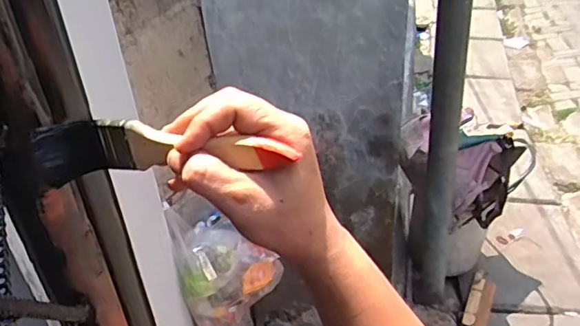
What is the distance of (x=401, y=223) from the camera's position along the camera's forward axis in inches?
81.10

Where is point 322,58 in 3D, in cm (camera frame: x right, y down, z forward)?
(7.2, -23.2, 117.6)

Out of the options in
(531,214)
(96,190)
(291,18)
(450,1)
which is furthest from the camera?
(531,214)

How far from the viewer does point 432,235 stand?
182.6 cm

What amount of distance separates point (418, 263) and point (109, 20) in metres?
1.48

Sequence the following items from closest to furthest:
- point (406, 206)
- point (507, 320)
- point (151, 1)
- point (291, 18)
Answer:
point (151, 1) < point (291, 18) < point (507, 320) < point (406, 206)

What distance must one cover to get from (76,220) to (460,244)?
5.426 ft

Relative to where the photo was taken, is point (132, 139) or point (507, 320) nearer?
point (132, 139)

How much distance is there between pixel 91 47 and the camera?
801 millimetres

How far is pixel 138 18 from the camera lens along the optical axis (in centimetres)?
93.8

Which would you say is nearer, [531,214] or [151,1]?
[151,1]

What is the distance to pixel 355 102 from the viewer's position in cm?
123.5

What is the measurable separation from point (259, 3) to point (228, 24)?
3.13 inches

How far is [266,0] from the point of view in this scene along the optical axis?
1.12 m

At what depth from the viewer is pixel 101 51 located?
2.651 ft

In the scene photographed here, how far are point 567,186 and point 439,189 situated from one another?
119.4 centimetres

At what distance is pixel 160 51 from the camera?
1013mm

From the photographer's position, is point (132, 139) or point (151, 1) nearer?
point (132, 139)

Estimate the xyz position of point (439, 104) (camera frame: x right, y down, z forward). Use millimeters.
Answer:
(416, -162, 1481)

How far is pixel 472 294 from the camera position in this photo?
1.92 meters

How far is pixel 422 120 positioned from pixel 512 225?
0.77 metres

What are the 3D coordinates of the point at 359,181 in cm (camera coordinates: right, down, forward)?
(17.6, 4.8, 135.6)

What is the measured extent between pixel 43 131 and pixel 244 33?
2.818 feet
